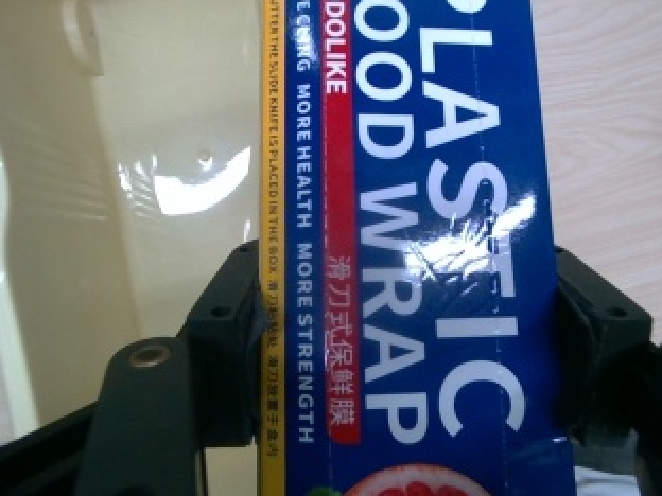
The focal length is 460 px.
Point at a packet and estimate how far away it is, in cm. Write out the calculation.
Pixel: (408, 261)
Opposite edges: (262, 241), (552, 241)
Size in the image = 552 - 262 = 290 px
Real size ≈ 5.5 cm
Distance from the camera = focal length * real size / size in the image = 460 * 5.5 / 290 = 8.7 cm
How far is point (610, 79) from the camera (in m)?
0.427
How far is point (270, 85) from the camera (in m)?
0.090
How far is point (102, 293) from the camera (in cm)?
28.2
